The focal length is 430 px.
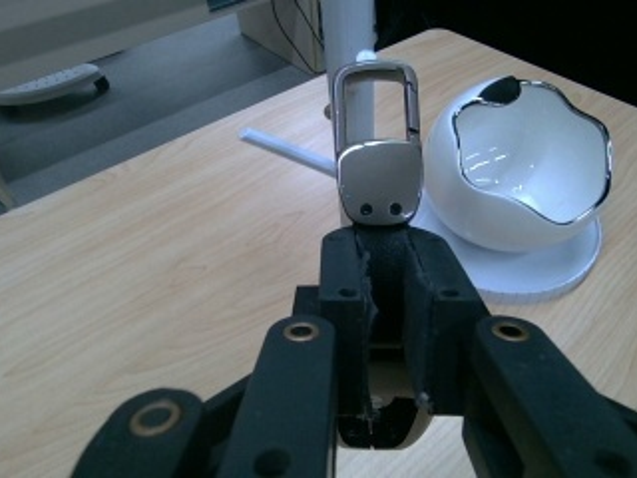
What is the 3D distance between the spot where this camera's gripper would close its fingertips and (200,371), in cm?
23.0

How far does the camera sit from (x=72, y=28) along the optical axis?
1.21 meters

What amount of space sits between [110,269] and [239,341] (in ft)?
0.46

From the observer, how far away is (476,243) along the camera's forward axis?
0.32 metres

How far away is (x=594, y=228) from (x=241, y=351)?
0.29m

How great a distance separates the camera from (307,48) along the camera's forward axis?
169.7cm

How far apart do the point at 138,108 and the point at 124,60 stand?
0.44 m

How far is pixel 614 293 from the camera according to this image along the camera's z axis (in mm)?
316

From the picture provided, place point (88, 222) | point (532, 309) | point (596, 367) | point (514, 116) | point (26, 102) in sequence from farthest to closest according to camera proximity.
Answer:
point (26, 102) → point (88, 222) → point (514, 116) → point (532, 309) → point (596, 367)

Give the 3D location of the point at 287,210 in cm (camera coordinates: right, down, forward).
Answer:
(-2.8, -2.7, 40.3)

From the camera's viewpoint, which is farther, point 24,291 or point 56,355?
point 24,291

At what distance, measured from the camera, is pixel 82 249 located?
38.9 centimetres

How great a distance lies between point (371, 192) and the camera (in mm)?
111

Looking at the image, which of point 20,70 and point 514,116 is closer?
point 514,116

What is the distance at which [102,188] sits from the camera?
0.44 meters

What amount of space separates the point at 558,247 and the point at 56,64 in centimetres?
139.3

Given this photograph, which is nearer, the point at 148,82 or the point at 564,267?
the point at 564,267

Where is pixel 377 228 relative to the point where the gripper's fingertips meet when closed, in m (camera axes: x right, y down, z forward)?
(0.001, -0.010, 0.002)

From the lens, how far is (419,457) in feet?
0.84

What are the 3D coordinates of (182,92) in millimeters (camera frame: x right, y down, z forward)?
(-536, -577, 1726)

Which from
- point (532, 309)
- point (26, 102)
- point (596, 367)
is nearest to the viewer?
point (596, 367)

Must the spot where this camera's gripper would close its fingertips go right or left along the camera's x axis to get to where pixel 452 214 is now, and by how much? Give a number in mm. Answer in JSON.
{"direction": "right", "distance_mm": 83}

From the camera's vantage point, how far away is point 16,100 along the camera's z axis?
1.61m

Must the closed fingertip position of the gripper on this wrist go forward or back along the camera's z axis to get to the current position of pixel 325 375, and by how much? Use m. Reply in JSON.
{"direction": "back", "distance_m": 0.050}

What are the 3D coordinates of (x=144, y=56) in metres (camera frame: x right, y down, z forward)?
(-0.776, -0.815, 1.958)

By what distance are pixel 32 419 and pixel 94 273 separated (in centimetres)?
11.9

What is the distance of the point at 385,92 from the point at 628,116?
271mm
